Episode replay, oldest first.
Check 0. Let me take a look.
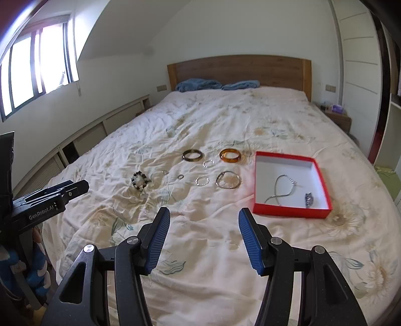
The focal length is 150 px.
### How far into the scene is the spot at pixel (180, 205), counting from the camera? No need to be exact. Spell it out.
thirty-nine centimetres

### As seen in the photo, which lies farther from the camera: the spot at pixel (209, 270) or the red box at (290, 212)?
the red box at (290, 212)

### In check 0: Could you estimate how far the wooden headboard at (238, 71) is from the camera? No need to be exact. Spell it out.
one hundred fifty-five centimetres

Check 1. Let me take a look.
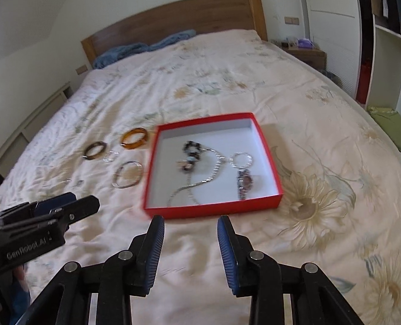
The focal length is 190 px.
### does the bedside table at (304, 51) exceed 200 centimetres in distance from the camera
no

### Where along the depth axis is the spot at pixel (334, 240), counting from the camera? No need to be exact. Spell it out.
nineteen centimetres

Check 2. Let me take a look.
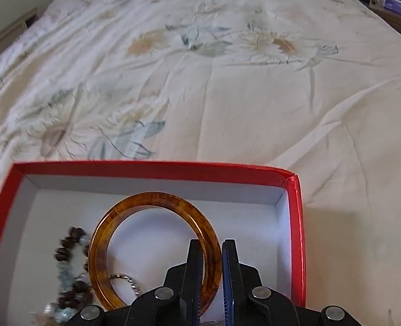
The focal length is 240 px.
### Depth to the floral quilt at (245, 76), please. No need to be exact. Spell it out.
twenty-three centimetres

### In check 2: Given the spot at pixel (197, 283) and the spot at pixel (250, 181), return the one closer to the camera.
the spot at pixel (197, 283)

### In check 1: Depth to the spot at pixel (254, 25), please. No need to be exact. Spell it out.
one hundred thirty-five centimetres

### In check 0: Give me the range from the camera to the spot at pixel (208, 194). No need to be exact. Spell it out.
forty-one centimetres

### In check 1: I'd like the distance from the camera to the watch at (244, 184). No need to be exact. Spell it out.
twenty-nine centimetres

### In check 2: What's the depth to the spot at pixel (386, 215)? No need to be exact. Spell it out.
twelve centimetres

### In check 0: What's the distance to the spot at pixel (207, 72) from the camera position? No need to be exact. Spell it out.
one hundred sixty-six centimetres

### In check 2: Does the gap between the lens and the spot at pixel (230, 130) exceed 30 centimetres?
no

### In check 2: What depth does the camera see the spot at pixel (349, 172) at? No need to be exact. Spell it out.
fourteen centimetres

